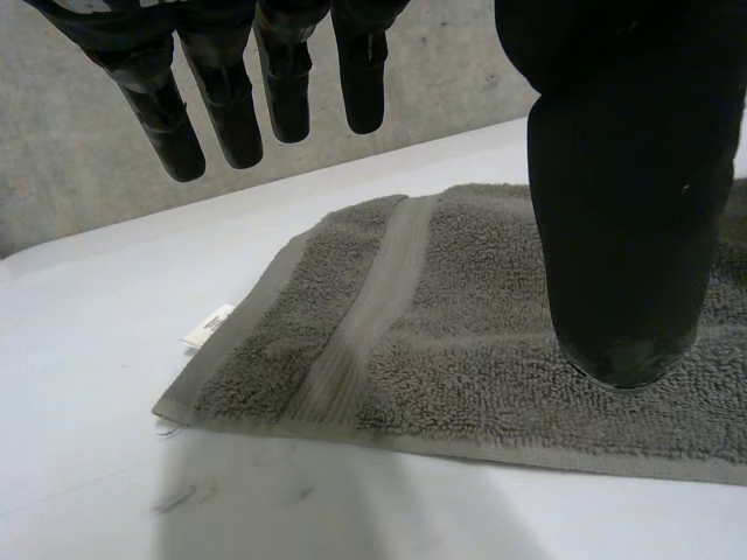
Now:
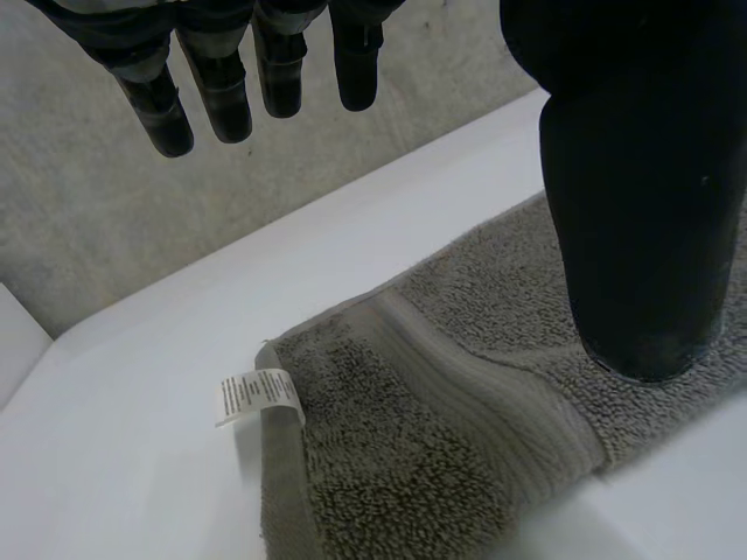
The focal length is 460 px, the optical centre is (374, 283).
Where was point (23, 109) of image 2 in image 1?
[16, 24]
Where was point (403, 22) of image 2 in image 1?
[401, 31]
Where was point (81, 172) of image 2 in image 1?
[64, 99]
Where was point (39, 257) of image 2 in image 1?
[3, 173]
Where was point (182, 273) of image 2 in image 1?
[147, 219]
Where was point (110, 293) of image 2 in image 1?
[69, 224]
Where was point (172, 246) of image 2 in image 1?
[141, 192]
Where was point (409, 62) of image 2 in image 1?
[401, 69]
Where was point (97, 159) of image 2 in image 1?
[83, 91]
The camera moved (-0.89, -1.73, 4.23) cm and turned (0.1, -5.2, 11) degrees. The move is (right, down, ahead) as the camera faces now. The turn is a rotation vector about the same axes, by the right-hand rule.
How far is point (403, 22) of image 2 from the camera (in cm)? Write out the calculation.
In image 1: (401, 31)
Lens distortion: small
Corrected for the turn = (401, 31) rotated by (-0.1, 5.2, -11) degrees = (394, 26)
Shift in x = 394 - 403 = -9 px, too small to triangulate
Depth: about 66.1 cm
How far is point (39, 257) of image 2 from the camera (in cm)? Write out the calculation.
In image 1: (3, 173)
Lens distortion: small
Corrected for the turn = (3, 173) rotated by (-0.1, 5.2, -11) degrees = (55, 245)
Shift in x = 55 - 39 = 16 px
Pixels from centre = 55 - 374 = -319 px
Depth = (focal length * move right - pixels from centre * move ahead) / shift = (460 * (-0.89) - (-319) * 4.23) / 16 = (-409.4 - (-1349.37)) / 16 = 939.97 / 16 = 58.7 cm
